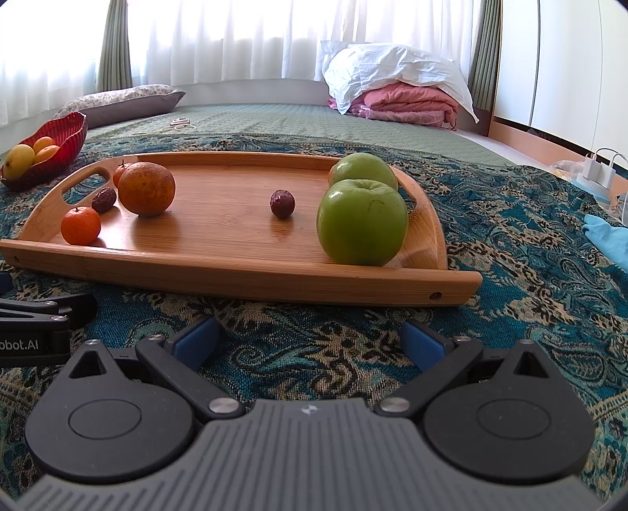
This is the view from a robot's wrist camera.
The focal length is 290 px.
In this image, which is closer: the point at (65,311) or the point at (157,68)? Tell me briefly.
The point at (65,311), it seems.
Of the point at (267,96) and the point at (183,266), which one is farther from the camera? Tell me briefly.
the point at (267,96)
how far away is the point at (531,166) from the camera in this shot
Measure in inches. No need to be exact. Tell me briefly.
Somewhere near 23 in.
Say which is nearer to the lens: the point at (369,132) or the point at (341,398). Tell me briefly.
Pretty sure it's the point at (341,398).
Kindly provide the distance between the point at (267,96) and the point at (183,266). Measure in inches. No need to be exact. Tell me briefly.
The distance is about 64 in.
